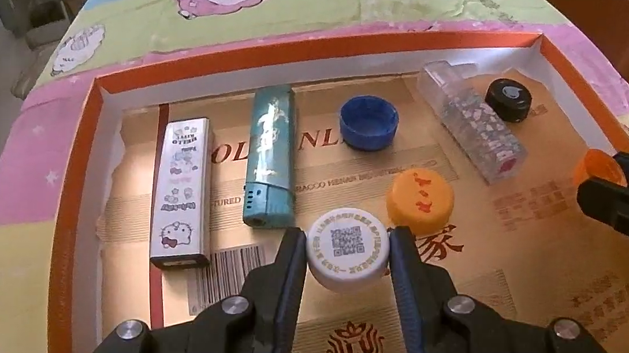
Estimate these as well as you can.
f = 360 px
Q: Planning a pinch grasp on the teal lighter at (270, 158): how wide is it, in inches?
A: 0.9 in.
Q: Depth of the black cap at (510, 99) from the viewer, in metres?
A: 0.199 m.
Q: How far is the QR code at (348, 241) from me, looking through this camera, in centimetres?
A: 11.9 cm.
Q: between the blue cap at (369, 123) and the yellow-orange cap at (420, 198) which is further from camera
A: The blue cap.
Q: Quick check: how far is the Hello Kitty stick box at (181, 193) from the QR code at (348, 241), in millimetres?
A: 79 mm.
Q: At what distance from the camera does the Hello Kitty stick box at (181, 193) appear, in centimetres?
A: 14.4 cm.
